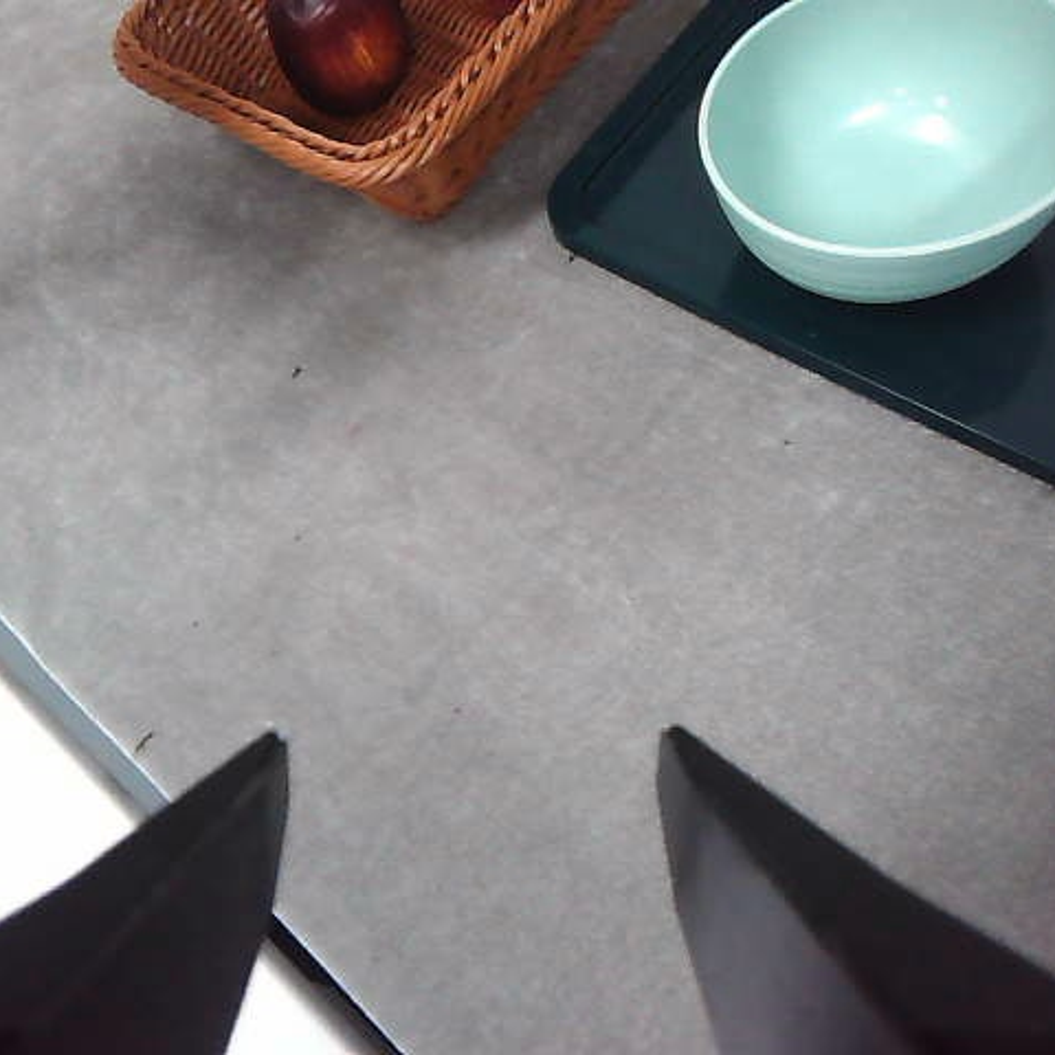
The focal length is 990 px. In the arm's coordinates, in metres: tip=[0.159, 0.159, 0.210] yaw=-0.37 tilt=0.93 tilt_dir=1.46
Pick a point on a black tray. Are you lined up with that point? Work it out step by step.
Black tray: at (1029, 363)
Where the gripper would land if lowered straight down: (686, 944)
Gap right in the image ≈ 0.128 m
Gap up in the image ≈ 0.170 m
Image right, in the arm's axes = (cos(yaw), sin(yaw)) = (cos(-0.37), sin(-0.37)) = (0.932, -0.362)
Image up, in the arm's axes = (-sin(yaw), cos(yaw)) = (0.362, 0.932)
Move = gap right · image right + gap up · image up = 0.128 · (0.932, -0.362) + 0.170 · (0.362, 0.932) = (0.181, 0.112) m
New position = tip + move = (0.159, 0.159) + (0.181, 0.112) = (0.340, 0.271) m
Length of the move = √(0.181² + 0.112²) = 0.213 m
Lined up (within 0.02 m)? 0.213 ≥ 0.02, so no
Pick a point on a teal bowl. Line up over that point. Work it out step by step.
Teal bowl: at (893, 143)
Where the gripper would land if lowered straight down: (686, 944)
Gap right in the image ≈ 0.106 m
Gap up in the image ≈ 0.269 m
Image right, in the arm's axes = (cos(yaw), sin(yaw)) = (cos(-0.37), sin(-0.37)) = (0.932, -0.362)
Image up, in the arm's axes = (-sin(yaw), cos(yaw)) = (0.362, 0.932)
Move = gap right · image right + gap up · image up = 0.106 · (0.932, -0.362) + 0.269 · (0.362, 0.932) = (0.196, 0.212) m
New position = tip + move = (0.159, 0.159) + (0.196, 0.212) = (0.355, 0.371) m
Length of the move = √(0.196² + 0.212²) = 0.289 m
Lined up before moving (within 0.02 m)? 0.289 ≥ 0.02, so no
